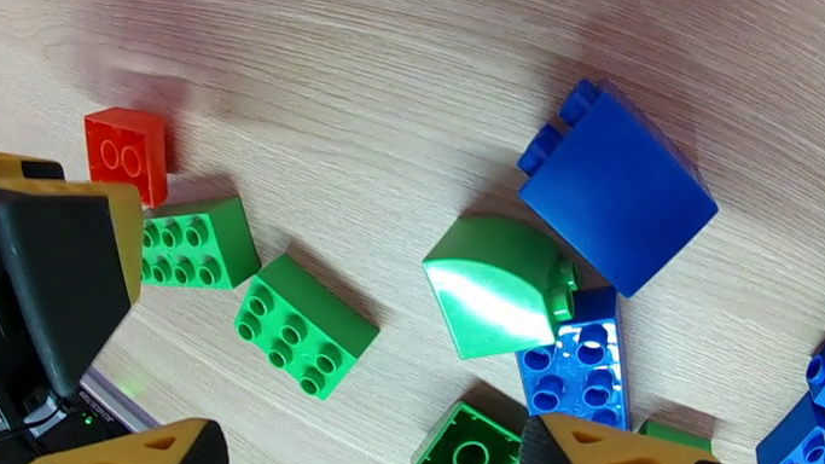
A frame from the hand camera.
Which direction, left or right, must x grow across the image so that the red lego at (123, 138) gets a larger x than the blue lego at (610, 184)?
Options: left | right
left
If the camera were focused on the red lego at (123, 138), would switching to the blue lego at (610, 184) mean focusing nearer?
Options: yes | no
yes
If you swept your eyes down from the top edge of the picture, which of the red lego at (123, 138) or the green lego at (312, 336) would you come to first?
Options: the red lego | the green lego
the red lego
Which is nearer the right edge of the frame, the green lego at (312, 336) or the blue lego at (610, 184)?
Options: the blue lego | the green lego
the blue lego
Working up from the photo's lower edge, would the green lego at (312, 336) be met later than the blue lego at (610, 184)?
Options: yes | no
no
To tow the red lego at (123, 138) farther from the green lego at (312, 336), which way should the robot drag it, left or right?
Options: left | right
left
